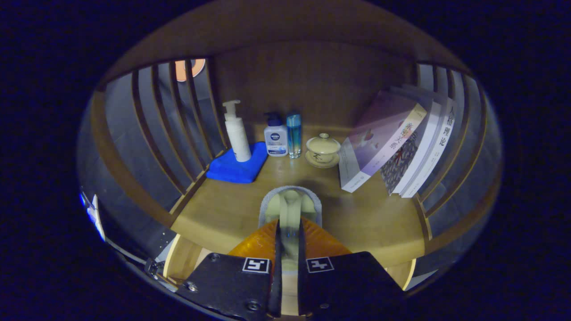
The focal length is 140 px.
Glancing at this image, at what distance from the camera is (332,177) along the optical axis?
1.029ft

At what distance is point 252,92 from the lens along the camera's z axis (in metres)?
0.32

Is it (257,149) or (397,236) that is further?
(257,149)

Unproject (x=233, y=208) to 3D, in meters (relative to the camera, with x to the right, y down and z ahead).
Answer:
(-0.111, 0.105, 0.255)

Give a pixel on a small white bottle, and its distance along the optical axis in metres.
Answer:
(275,139), 0.348 metres

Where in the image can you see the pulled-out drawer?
[175,263]

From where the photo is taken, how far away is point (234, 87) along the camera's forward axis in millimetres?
312

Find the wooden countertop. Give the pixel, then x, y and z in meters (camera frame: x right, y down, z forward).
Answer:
[214, 213], at (-0.150, 0.119, 0.241)

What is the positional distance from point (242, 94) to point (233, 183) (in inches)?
10.26

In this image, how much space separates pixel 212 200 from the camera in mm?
269

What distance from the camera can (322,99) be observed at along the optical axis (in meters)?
0.30

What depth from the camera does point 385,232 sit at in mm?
182

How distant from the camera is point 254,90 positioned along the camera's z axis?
1.029 ft

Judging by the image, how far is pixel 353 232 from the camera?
0.20 m

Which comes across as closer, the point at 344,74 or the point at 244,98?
the point at 344,74

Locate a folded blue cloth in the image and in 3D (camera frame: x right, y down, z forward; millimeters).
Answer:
[237, 168], at (-123, 18, 322)

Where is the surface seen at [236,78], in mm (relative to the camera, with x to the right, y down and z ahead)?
(-139, -250, 292)

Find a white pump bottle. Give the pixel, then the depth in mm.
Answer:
(237,133), 322 mm

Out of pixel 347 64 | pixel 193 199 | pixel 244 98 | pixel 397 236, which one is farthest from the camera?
pixel 244 98

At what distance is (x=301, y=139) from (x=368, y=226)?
0.959 feet

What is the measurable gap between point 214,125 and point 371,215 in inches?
18.50

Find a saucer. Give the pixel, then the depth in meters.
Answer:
(323,165), 0.329 meters

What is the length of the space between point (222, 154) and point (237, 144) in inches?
3.01
